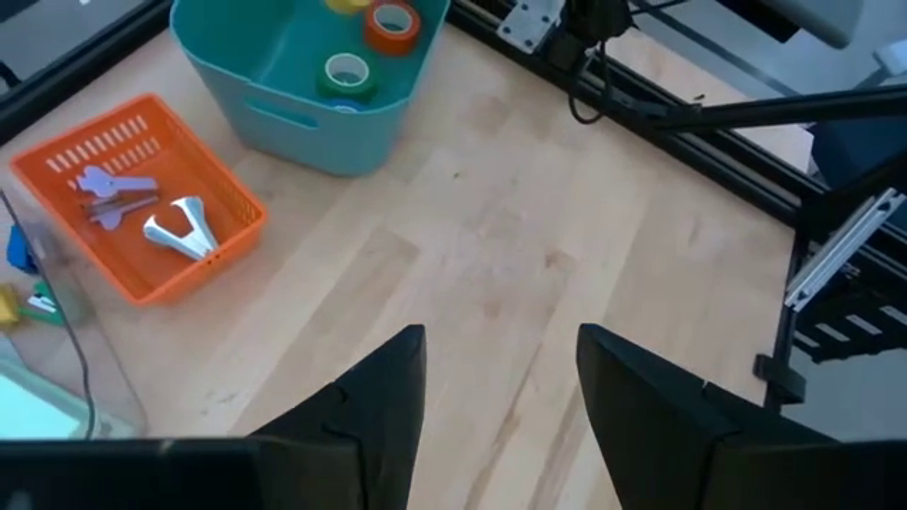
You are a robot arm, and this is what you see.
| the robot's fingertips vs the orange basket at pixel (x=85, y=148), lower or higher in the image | lower |
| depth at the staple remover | 14.7 inches |
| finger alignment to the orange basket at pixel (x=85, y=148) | left: 12.1 inches, up: 0.6 inches |
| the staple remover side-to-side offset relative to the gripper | left: 8.9 inches |
